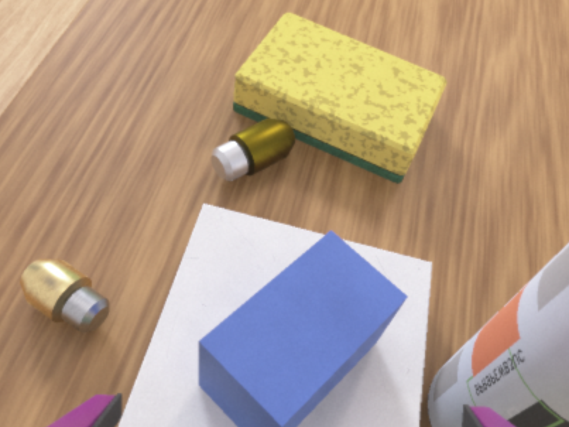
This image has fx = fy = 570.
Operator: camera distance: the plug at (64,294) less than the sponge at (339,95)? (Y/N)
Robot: Y
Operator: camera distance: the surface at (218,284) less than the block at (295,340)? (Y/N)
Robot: N
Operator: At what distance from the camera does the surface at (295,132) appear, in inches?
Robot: 12.0 inches
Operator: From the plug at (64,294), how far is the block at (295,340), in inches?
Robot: 4.0 inches
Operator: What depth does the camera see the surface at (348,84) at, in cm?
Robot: 30.2 centimeters
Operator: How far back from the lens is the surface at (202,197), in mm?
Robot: 280 millimeters
